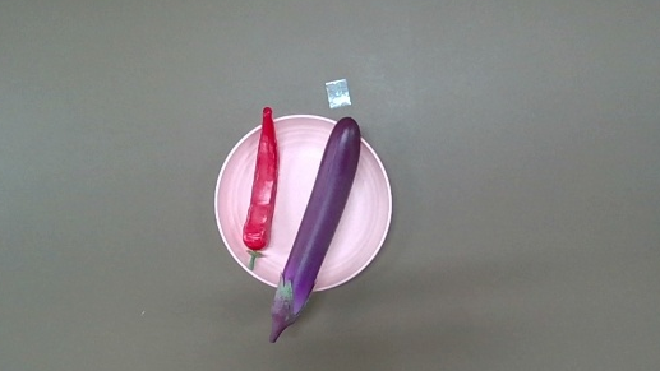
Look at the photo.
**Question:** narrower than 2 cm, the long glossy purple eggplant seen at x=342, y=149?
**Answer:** No

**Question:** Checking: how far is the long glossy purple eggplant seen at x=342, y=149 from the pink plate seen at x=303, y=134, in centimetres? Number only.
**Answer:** 6.0

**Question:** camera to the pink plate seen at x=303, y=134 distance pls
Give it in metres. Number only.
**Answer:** 0.559

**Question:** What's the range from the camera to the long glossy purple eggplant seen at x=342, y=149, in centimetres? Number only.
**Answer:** 52.6

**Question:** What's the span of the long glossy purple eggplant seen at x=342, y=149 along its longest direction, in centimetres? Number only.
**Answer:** 24.9

